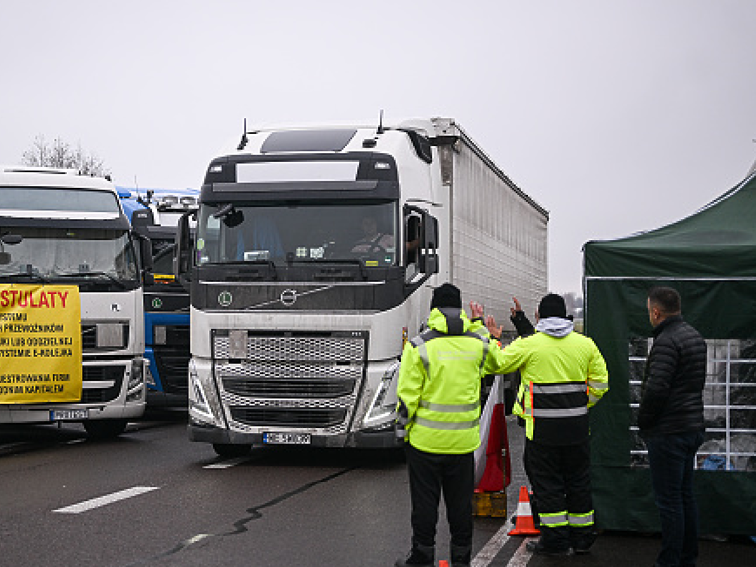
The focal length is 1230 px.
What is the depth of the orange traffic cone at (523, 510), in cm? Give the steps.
Edges: (526, 486), (513, 536)
Physical size: about 40.3 cm
Size in pixels = sqrt((526 - 513)^2 + (536 - 486)^2) = 52 px
Depth = focal length * physical size / size in pixels = 1230 * 40.3 / 52 = 953.2 cm
